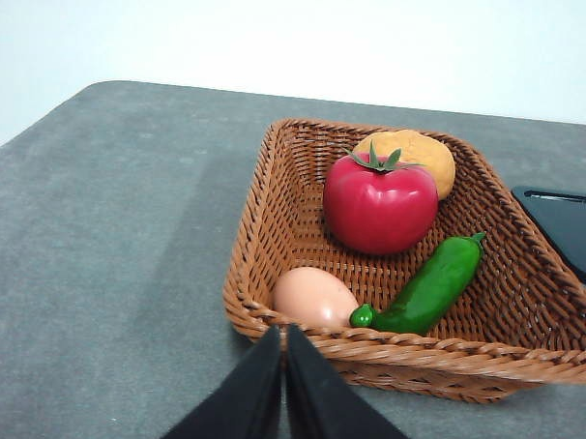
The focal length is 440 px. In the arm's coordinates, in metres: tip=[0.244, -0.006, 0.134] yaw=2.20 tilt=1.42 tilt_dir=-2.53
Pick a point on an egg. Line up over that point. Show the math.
Egg: pixel (313, 298)
Where the gripper would land: below the image
Error right in the image ≈ 0.021 m
Error up in the image ≈ 0.100 m
Image right, in the arm's axes = (cos(yaw), sin(yaw)) = (cos(2.20), sin(2.20)) = (-0.589, 0.808)
Image up, in the arm's axes = (-sin(yaw), cos(yaw)) = (-0.808, -0.589)
Move = error right · image right + error up · image up = 0.021 · (-0.589, 0.808) + 0.100 · (-0.808, -0.589) = (-0.093, -0.042) m
Target = tip + move = (0.244, -0.006) + (-0.093, -0.042) = (0.151, -0.048) m
Length of the move = √((-0.093)² + (-0.042)²) = 0.102 m
Lined up already (within 0.02 m)? 0.102 ≥ 0.02, so no
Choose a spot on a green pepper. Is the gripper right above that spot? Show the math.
Green pepper: pixel (431, 284)
Where the gripper would land: below the image
Error right in the image ≈ 0.098 m
Error up in the image ≈ 0.131 m
Image right, in the arm's axes = (cos(yaw), sin(yaw)) = (cos(2.20), sin(2.20)) = (-0.589, 0.808)
Image up, in the arm's axes = (-sin(yaw), cos(yaw)) = (-0.808, -0.589)
Move = error right · image right + error up · image up = 0.098 · (-0.589, 0.808) + 0.131 · (-0.808, -0.589) = (-0.164, 0.002) m
Target = tip + move = (0.244, -0.006) + (-0.164, 0.002) = (0.080, -0.004) m
Length of the move = √((-0.164)² + 0.002²) = 0.164 m
Lined up (within 0.02 m)? 0.164 ≥ 0.02, so no
